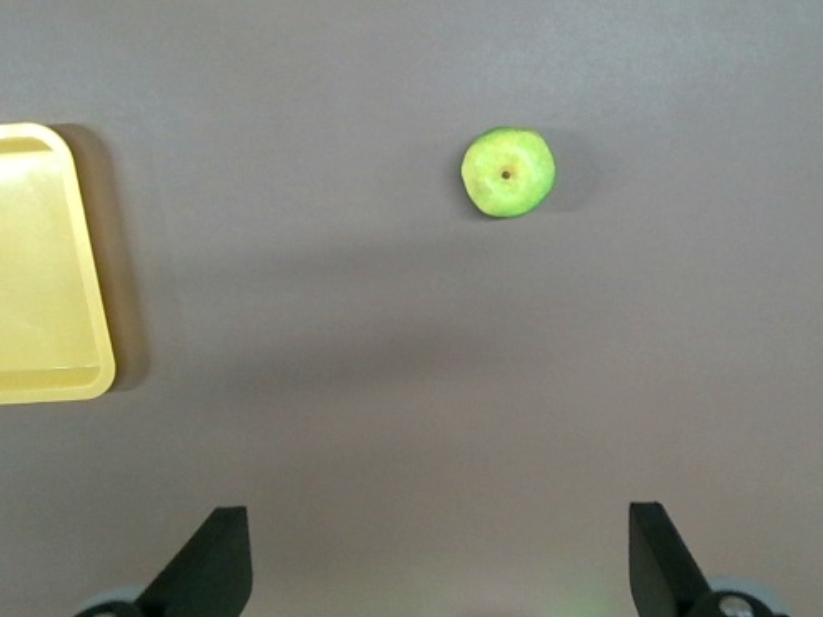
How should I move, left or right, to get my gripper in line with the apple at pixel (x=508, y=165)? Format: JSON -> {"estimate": "right"}
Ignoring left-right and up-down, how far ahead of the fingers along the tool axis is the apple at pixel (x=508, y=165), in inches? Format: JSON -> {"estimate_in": 14.8}
